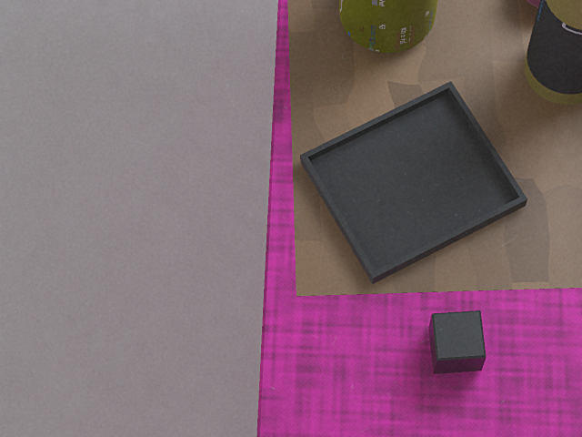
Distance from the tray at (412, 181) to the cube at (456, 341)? 12.3 cm
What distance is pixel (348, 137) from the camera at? 100.2 cm
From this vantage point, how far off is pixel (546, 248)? 98.0 cm
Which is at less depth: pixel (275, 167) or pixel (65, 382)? pixel (275, 167)
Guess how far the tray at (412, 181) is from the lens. 99.7 cm
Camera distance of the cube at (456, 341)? 92.6 cm
